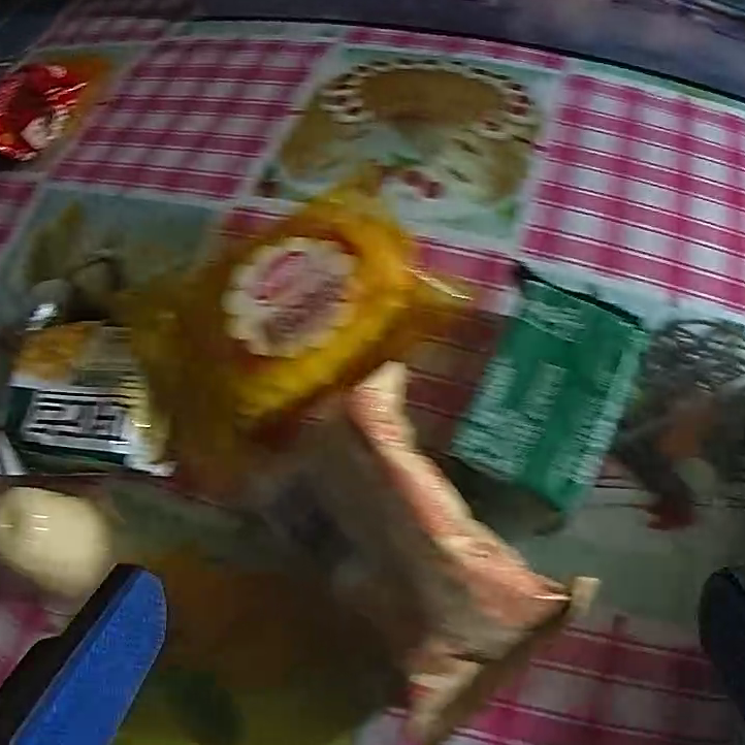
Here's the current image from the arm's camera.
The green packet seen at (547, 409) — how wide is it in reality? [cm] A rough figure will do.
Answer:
Something like 4 cm.
